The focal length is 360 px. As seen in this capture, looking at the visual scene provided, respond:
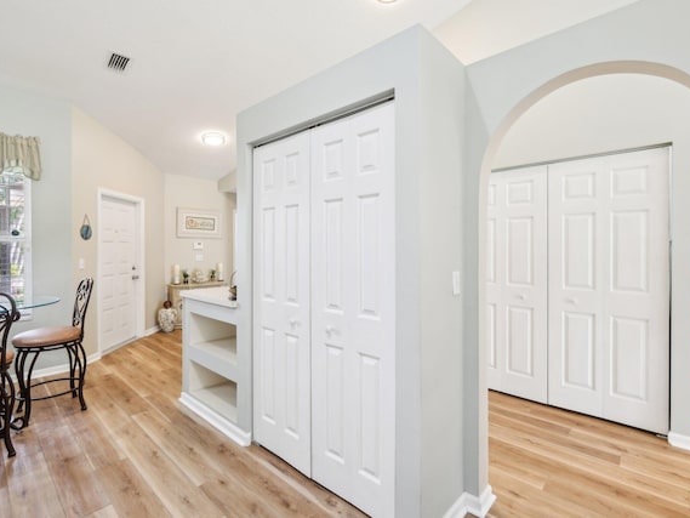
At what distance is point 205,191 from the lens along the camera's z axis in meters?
6.22

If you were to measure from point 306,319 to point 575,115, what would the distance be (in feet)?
7.92

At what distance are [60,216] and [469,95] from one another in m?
4.14

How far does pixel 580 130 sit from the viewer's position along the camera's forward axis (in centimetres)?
255

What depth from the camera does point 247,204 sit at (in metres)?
2.34

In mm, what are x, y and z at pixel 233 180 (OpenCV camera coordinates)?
(-1868, -1326, 6022)

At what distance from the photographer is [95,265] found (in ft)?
14.1

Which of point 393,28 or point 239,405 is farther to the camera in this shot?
point 393,28

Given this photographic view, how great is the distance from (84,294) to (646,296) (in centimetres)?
456

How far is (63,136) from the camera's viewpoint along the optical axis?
3773mm

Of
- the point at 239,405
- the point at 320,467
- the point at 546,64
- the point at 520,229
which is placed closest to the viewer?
the point at 546,64

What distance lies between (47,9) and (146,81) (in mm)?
935

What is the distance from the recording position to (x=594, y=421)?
2616 millimetres

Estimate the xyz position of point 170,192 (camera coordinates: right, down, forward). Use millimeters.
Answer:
(-2801, -1074, 5796)

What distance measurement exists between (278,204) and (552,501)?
7.18 ft

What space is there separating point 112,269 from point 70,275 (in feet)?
2.66

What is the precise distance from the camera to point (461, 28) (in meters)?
3.03

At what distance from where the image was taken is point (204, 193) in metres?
6.20

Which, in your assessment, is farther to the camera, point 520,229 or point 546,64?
point 520,229

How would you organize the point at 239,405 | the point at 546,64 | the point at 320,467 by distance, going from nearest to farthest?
the point at 546,64, the point at 320,467, the point at 239,405

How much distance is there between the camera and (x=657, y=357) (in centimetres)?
237

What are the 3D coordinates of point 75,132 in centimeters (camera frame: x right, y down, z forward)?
(-287, -135, 388)

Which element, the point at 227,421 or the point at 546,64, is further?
the point at 227,421
